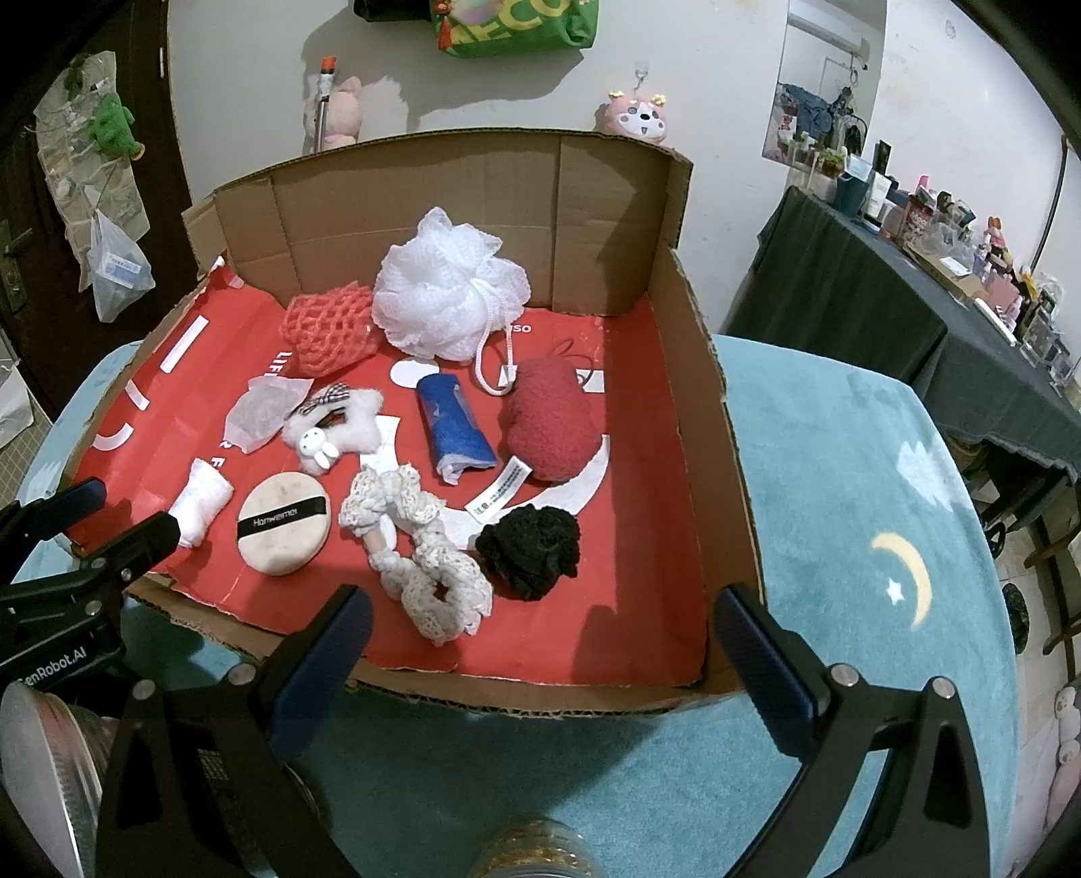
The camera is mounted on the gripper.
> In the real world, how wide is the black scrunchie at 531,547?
1.5 in
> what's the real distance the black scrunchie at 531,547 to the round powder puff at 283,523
About 4.8 in, straight-line.
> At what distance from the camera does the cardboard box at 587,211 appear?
Its depth is about 9.0 in.
